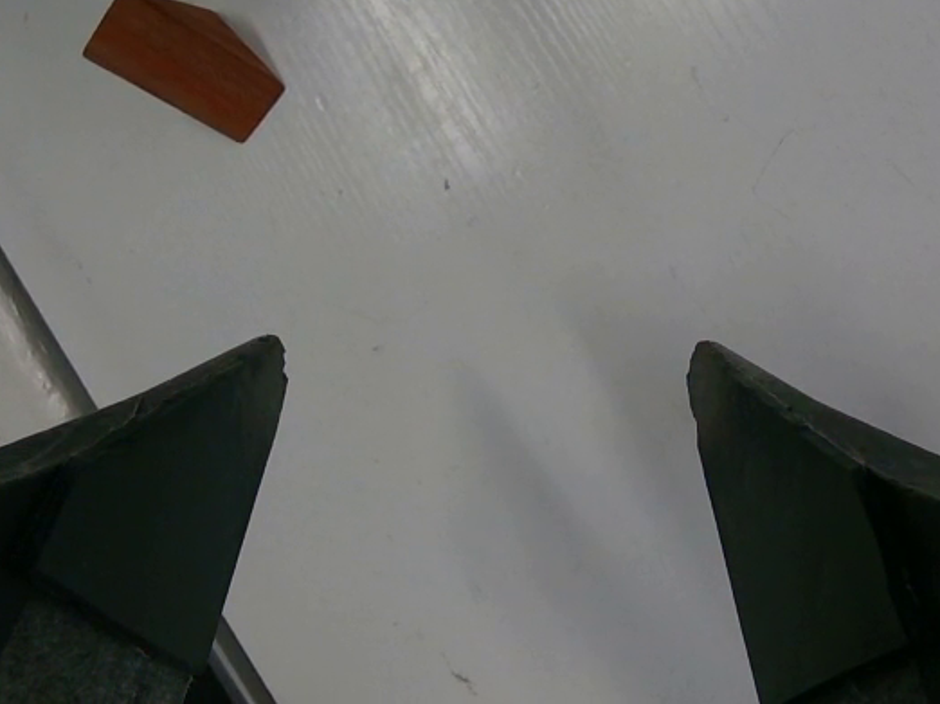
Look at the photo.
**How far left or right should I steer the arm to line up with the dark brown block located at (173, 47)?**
I'd say 109 mm to the left.

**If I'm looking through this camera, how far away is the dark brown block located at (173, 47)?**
That's 237 mm.

